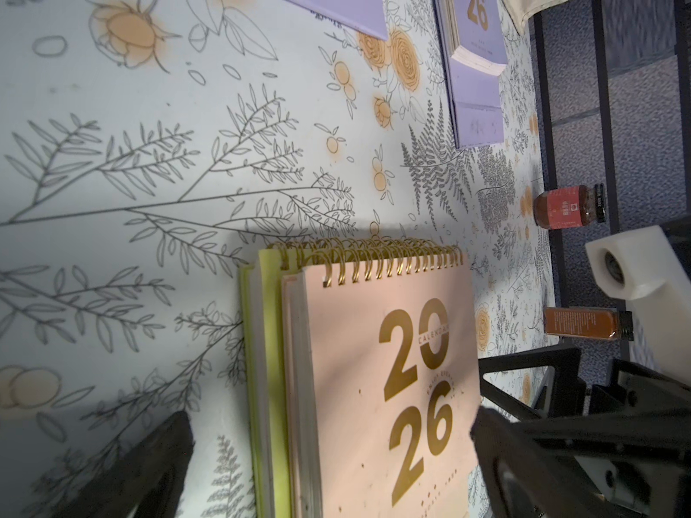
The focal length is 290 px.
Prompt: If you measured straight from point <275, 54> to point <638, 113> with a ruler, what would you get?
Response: 0.690 m or so.

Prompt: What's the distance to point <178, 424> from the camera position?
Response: Looks like 0.088 m.

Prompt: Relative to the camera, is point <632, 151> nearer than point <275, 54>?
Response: No.

